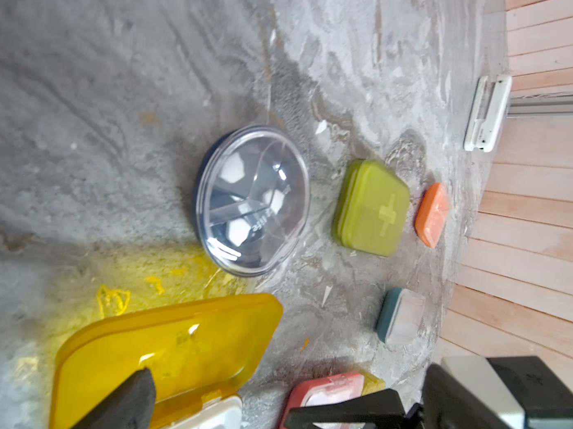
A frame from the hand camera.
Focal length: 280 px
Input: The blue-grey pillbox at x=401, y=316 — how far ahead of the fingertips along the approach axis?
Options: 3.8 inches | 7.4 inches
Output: 7.4 inches
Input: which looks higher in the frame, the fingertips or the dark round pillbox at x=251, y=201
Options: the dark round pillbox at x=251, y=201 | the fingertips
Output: the dark round pillbox at x=251, y=201
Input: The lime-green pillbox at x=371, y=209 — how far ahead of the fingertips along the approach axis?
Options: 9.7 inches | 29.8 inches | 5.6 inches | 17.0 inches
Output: 5.6 inches
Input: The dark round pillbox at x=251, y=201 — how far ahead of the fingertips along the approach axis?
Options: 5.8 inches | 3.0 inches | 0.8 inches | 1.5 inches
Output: 3.0 inches
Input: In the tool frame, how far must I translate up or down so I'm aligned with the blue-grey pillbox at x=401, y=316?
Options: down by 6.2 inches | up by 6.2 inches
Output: down by 6.2 inches
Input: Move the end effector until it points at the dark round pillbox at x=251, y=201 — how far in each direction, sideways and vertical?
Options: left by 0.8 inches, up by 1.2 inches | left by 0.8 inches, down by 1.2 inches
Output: left by 0.8 inches, up by 1.2 inches
